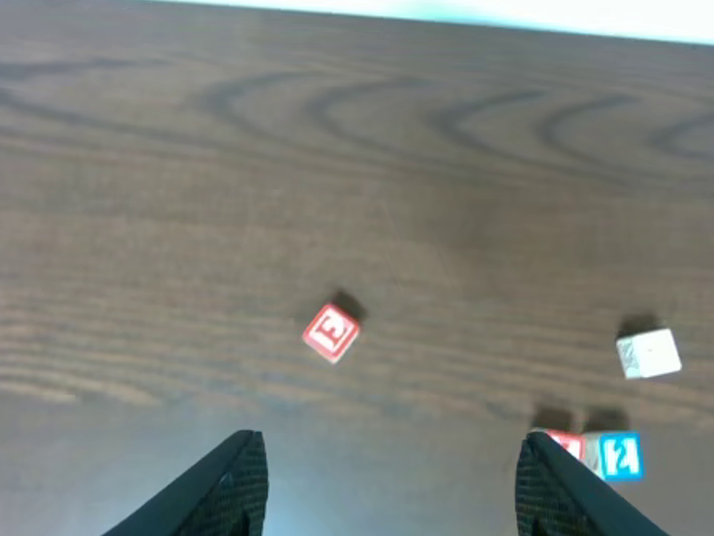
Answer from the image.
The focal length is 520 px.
Q: Give the depth of the spot at pixel (178,161) relative to the camera. [cm]
A: 44.1 cm.
Q: Could you estimate how far the spot at pixel (249,166) is from the camera (cm)?
A: 44.0 cm.
Q: Between the spot at pixel (430,339) and the spot at pixel (551,358), how far is it (cm)?
A: 9.6 cm.
Q: What's the spatial distance between the spot at pixel (462,268) and the spot at pixel (620,111) (cm)?
A: 21.0 cm.
Q: From where this photo was taken, how far away is the spot at pixel (620,111) (cm)?
A: 45.5 cm.
Q: At what distance from the camera does the spot at pixel (430,339) appear (cm)?
A: 40.4 cm.
Q: Give the depth of the spot at pixel (52,334) relative to the camera. [cm]
A: 40.4 cm.
